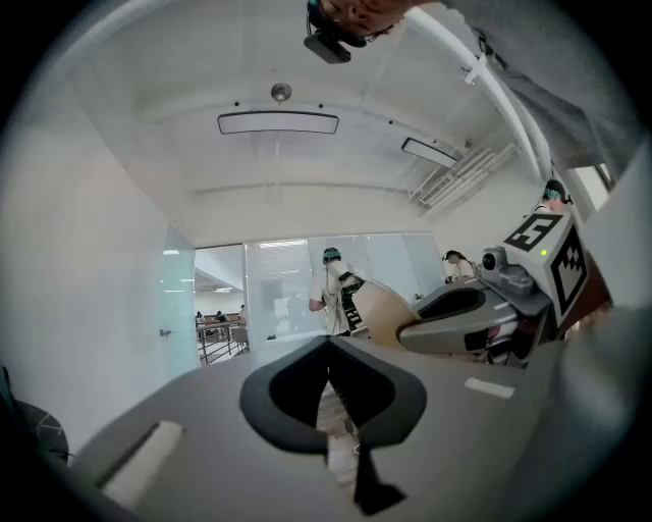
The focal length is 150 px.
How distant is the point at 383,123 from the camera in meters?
1.804

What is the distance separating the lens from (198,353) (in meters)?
1.630

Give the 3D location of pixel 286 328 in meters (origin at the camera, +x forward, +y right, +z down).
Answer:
(2.127, -0.580, 0.992)

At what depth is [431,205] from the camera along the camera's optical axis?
332.7 cm

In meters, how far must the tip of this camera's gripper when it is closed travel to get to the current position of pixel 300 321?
2.305

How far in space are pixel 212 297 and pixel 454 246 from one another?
6.400m

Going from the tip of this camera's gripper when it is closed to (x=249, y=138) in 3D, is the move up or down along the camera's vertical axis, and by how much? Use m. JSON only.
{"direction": "up", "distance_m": 1.759}

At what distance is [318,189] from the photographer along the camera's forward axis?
2946 millimetres

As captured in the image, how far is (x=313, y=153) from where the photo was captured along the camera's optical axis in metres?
2.159

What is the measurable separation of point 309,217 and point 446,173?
3.282 m

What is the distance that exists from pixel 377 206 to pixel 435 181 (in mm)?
1597

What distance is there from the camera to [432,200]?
323.9 cm

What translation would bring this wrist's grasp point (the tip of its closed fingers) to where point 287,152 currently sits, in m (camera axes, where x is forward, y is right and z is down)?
(1.931, -0.597, -1.730)

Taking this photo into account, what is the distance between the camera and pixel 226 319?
3336mm

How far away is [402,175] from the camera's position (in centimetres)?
289.6

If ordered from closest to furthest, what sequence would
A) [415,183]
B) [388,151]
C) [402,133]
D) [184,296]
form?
[184,296] < [402,133] < [388,151] < [415,183]

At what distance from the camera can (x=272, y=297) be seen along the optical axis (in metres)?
2.222

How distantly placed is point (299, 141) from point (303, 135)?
11.2cm

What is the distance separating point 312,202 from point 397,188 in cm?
203.7

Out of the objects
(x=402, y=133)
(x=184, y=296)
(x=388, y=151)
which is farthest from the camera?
(x=388, y=151)

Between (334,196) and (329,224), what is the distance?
0.665m

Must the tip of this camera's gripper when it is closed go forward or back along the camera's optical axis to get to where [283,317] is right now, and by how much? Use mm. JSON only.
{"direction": "forward", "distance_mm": 2059}

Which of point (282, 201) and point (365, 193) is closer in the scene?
point (282, 201)

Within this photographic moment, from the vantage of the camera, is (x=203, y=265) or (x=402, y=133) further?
(x=203, y=265)

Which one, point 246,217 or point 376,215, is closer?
point 246,217

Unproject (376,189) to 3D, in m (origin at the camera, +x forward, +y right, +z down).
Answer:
(3.335, 1.180, -1.706)

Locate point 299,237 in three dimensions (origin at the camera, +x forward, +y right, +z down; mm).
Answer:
(2610, -469, -423)
